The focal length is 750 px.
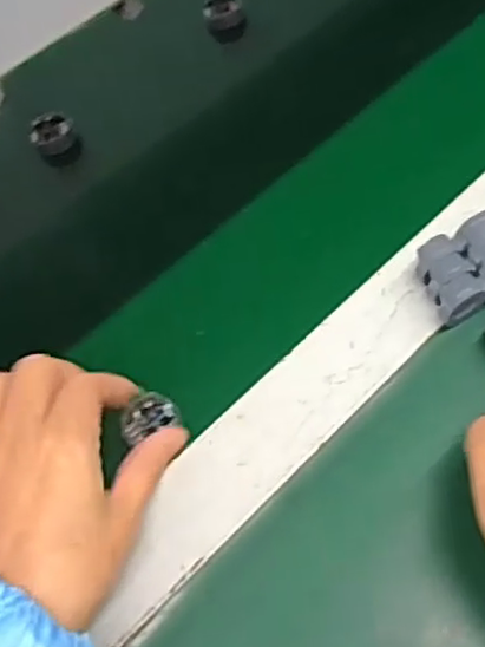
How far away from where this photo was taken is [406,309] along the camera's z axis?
1.345 feet

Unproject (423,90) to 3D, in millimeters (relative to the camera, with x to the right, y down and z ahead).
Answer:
(119, -154, 481)

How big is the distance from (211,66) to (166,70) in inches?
2.71

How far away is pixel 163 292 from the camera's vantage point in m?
0.439

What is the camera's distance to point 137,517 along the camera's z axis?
0.373 m

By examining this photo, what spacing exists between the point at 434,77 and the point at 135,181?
0.517 meters

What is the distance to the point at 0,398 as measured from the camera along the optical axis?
0.369 meters

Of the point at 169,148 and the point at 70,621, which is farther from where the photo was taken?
the point at 169,148

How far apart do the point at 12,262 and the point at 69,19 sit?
728 mm

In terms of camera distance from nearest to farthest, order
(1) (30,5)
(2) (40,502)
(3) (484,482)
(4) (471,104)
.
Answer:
1. (1) (30,5)
2. (3) (484,482)
3. (2) (40,502)
4. (4) (471,104)

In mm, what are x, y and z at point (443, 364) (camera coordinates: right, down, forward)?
(107, 22, 395)

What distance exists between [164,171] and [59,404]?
644 mm

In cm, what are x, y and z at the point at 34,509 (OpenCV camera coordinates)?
(-8.4, 7.6, 32.5)

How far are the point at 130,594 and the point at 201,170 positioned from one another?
2.310 ft

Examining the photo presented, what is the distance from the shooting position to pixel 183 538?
0.374 m

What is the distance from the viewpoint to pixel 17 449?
34.4 cm

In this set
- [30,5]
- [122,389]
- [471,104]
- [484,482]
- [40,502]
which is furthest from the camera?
[471,104]

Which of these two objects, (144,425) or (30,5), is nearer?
(30,5)

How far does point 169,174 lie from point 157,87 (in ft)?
0.353

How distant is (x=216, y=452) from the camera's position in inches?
15.36

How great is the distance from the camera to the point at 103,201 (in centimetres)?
91.4

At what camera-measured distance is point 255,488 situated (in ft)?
1.249

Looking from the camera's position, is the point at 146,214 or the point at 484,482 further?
the point at 146,214
